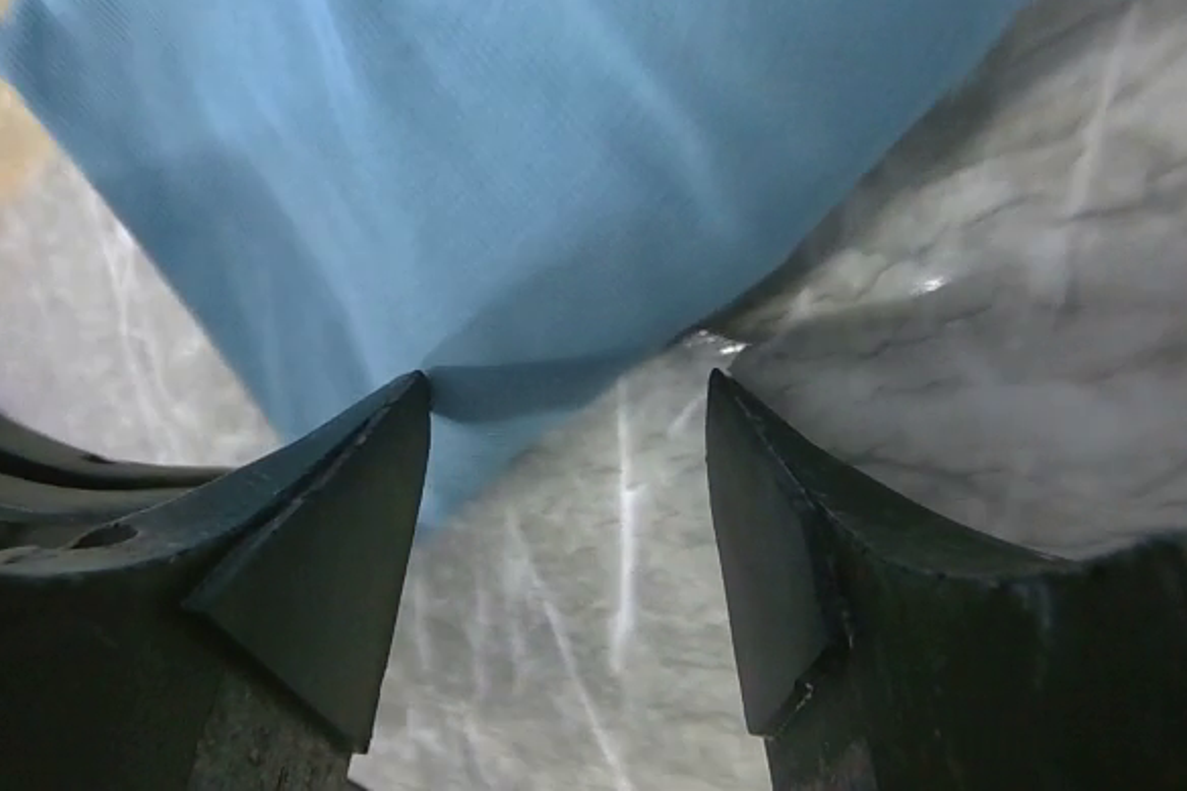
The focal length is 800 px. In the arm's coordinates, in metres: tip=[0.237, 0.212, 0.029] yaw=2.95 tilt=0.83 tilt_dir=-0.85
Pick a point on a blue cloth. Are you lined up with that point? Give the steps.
Blue cloth: at (466, 98)
Where the gripper would land if lowered straight down: (616, 369)
Gap right in the image ≈ -0.022 m
Gap up in the image ≈ 0.053 m
Image right, in the arm's axes = (cos(yaw), sin(yaw)) = (cos(2.95), sin(2.95)) = (-0.982, 0.190)
Image up, in the arm's axes = (-sin(yaw), cos(yaw)) = (-0.190, -0.982)
Move = gap right · image right + gap up · image up = -0.022 · (-0.982, 0.190) + 0.053 · (-0.190, -0.982) = (0.012, -0.056) m
Goal = tip + move = (0.237, 0.212) + (0.012, -0.056) = (0.249, 0.156) m
Distance to move = √(0.012² + (-0.056)²) = 0.057 m
Lined up (within 0.02 m)? 0.057 ≥ 0.02, so no
